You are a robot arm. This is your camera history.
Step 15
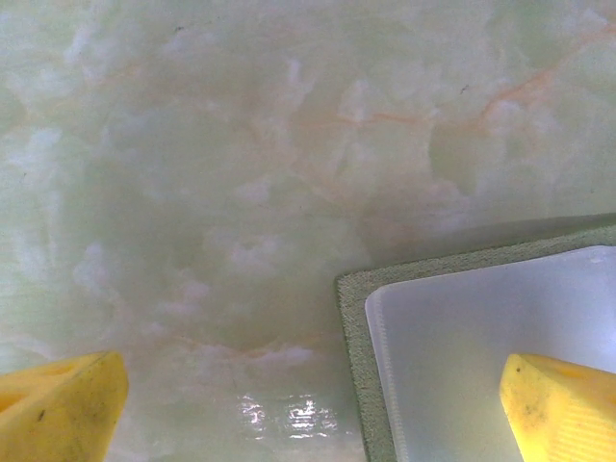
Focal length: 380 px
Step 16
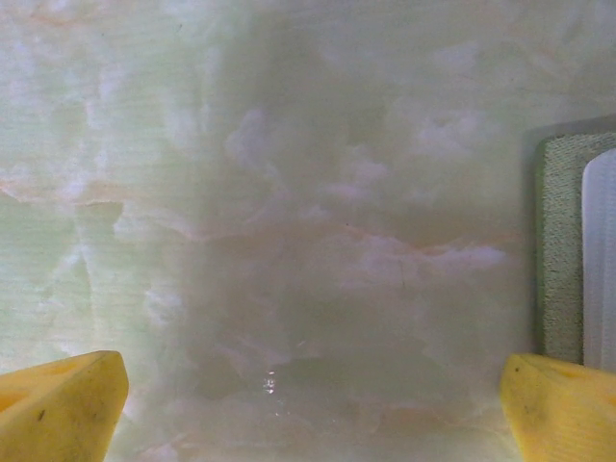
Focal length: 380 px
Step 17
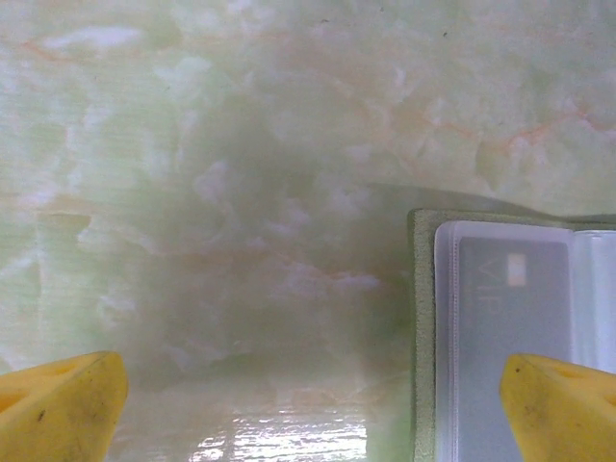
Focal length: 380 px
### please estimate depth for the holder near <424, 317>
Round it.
Close to 13 cm.

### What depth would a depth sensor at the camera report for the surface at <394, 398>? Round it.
Roughly 14 cm from the viewpoint.

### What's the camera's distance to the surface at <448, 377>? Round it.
I'd say 13 cm.

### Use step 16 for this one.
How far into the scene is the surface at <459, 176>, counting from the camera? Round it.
The depth is 9 cm.

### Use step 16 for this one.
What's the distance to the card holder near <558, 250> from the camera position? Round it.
It's roughly 9 cm from the lens.

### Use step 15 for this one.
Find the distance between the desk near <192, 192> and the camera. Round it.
About 11 cm from the camera.

